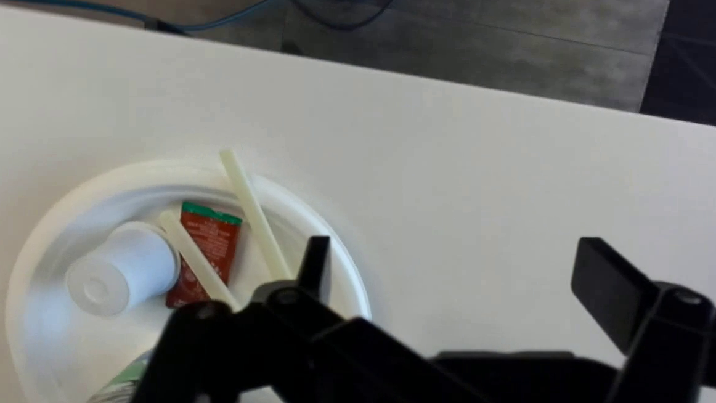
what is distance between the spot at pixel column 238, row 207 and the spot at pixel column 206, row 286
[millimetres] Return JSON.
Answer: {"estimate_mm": 55}
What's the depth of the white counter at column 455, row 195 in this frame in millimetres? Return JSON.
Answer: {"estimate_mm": 294}
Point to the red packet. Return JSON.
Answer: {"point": [218, 244]}
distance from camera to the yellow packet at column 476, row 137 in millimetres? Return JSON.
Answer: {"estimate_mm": null}
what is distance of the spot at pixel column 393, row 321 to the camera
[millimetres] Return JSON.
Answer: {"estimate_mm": 313}
